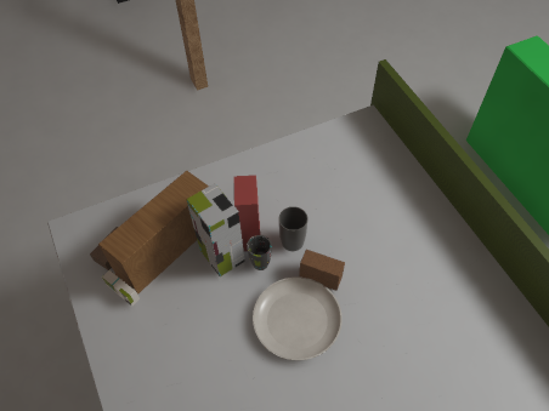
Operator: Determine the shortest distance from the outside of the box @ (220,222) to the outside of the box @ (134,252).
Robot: 1 inch
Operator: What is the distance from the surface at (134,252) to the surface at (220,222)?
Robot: 7 inches
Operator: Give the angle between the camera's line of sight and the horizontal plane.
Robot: 55 deg
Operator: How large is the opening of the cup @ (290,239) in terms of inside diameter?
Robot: 2 inches
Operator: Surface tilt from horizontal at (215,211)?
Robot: 0 deg
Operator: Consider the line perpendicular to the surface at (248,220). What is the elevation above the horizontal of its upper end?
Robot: 0 deg
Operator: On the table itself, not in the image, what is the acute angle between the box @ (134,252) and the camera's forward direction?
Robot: 42 deg
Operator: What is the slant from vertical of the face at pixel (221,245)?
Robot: 0 deg
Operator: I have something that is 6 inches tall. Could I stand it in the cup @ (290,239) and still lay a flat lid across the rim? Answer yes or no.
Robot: no
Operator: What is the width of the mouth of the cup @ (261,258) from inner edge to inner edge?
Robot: 2 inches
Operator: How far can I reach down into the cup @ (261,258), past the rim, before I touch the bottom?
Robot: 3 inches
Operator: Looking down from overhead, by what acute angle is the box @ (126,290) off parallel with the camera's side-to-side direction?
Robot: 39 deg
